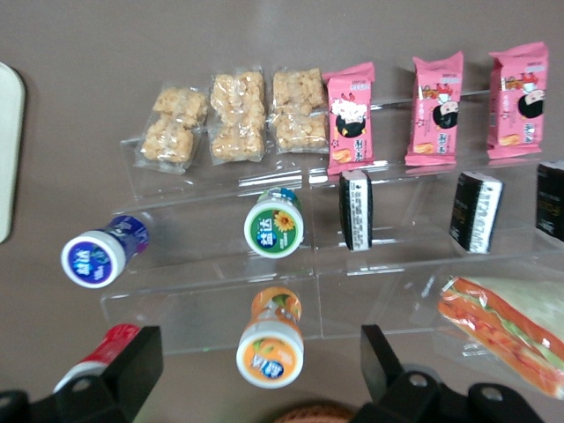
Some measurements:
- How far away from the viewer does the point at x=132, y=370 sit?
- The point at x=132, y=370 sits about 11.2cm away.
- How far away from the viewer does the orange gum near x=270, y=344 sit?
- The orange gum near x=270, y=344 sits about 27.5cm away.
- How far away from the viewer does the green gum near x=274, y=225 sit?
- The green gum near x=274, y=225 sits about 31.6cm away.
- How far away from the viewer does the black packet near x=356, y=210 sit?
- The black packet near x=356, y=210 sits about 33.9cm away.
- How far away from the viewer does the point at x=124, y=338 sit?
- The point at x=124, y=338 sits about 35.1cm away.
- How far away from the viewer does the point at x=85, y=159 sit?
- The point at x=85, y=159 sits about 47.9cm away.
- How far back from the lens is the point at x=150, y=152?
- Around 42.3cm.
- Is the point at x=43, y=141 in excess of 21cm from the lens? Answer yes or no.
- yes
